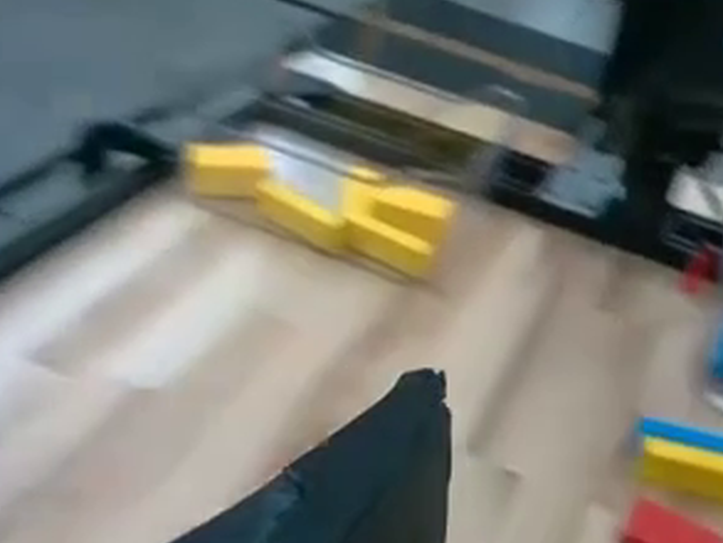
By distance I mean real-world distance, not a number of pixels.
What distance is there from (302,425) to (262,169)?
0.799 feet

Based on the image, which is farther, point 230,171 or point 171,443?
point 230,171

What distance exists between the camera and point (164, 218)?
0.657 meters

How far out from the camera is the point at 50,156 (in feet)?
7.631

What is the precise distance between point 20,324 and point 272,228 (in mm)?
189

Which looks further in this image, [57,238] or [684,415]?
[57,238]

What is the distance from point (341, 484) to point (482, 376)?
1.578 feet

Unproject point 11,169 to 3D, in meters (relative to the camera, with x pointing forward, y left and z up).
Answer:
(2.265, 0.874, 0.263)

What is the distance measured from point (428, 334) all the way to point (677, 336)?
7.77 inches

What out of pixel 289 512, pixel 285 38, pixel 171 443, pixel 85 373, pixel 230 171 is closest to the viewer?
pixel 289 512

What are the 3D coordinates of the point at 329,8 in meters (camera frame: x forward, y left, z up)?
(3.418, 0.122, 1.095)

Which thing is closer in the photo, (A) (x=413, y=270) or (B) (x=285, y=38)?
(A) (x=413, y=270)

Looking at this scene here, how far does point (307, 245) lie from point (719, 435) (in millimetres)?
340

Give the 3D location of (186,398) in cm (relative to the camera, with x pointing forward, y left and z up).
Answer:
(51.4, 10.2, -7.7)

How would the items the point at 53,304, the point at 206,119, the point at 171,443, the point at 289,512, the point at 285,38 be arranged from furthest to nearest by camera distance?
1. the point at 285,38
2. the point at 206,119
3. the point at 53,304
4. the point at 171,443
5. the point at 289,512

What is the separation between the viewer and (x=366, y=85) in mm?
859

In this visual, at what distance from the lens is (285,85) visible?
32.32 inches

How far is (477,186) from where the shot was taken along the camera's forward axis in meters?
0.723

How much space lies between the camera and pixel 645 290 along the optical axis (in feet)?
2.085

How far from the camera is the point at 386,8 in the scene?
11.296ft

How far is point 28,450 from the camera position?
47.9 cm

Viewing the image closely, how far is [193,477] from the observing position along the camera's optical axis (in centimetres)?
47.0

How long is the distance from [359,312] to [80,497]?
215mm
